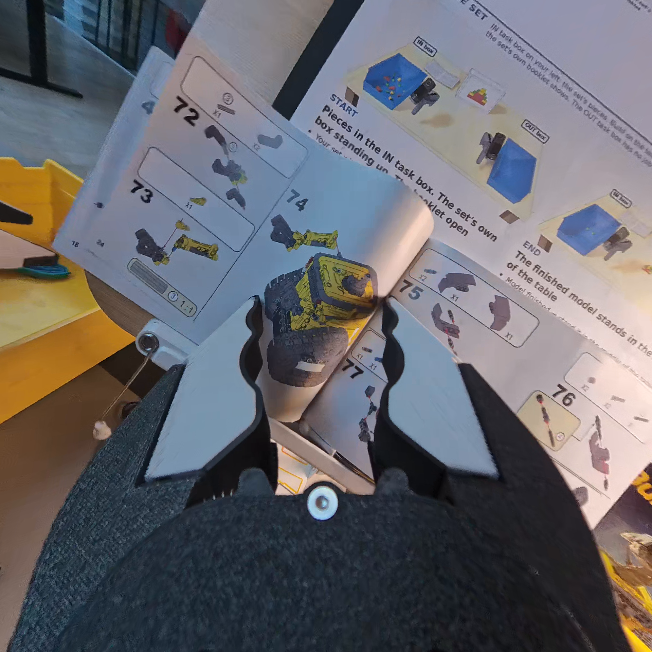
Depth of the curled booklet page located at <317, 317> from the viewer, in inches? 5.3 inches
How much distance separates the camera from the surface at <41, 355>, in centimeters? 20.3 centimeters
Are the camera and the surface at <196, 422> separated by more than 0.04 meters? yes
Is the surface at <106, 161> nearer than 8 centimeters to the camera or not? no
